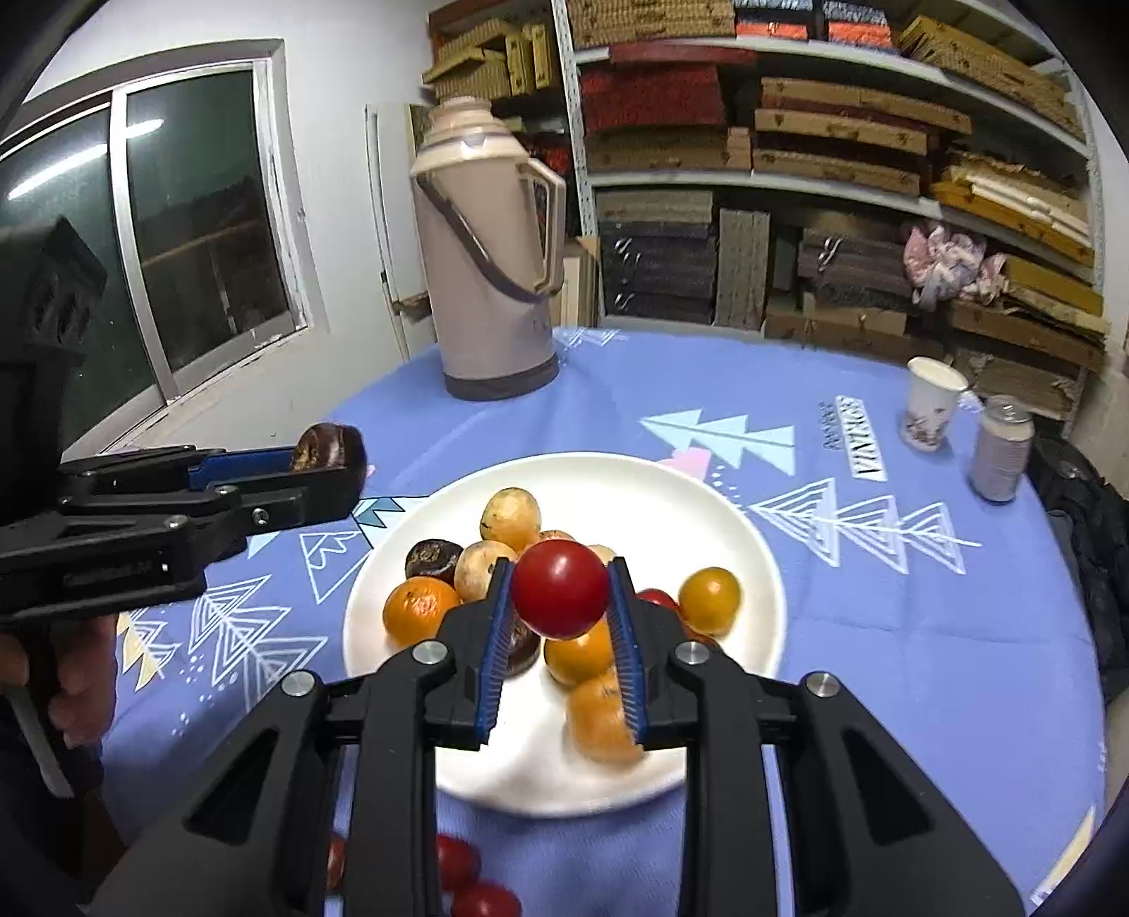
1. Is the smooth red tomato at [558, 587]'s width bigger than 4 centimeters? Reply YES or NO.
NO
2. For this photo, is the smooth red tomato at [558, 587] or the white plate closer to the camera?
smooth red tomato
